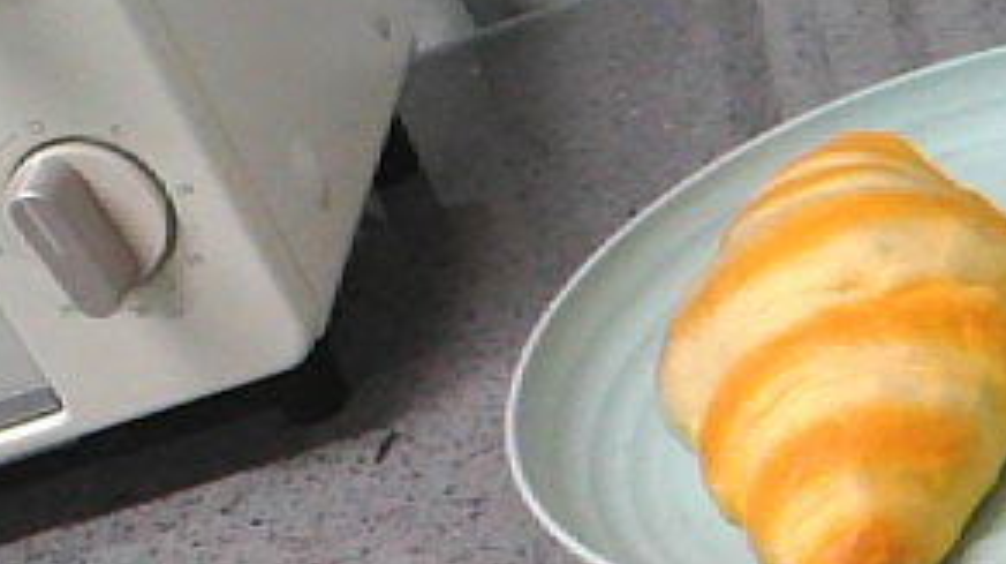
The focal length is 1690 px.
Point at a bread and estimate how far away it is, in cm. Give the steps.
Location: (865, 344)
Opposite edges: (745, 529), (969, 192)
Apparent size = √((969 - 745)² + (529 - 192)²) = 405 px
Actual size ≈ 7.5 cm
Depth = focal length · actual size / apparent size = 1690 · 7.5 / 405 = 31.3 cm
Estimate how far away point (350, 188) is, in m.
0.449
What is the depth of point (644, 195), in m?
0.481
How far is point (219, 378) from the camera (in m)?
0.402
